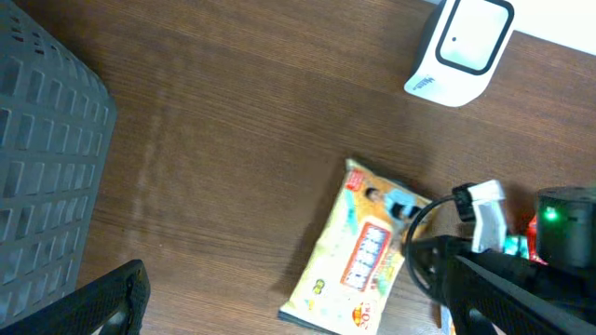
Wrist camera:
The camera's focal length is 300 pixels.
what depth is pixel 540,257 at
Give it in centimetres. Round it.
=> Approximately 25 cm
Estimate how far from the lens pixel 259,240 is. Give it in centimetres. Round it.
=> Approximately 41 cm
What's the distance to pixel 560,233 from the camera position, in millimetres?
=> Approximately 234 mm
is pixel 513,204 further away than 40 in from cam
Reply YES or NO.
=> NO
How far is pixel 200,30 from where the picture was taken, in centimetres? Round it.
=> Approximately 41 cm
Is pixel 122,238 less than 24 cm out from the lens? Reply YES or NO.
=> NO
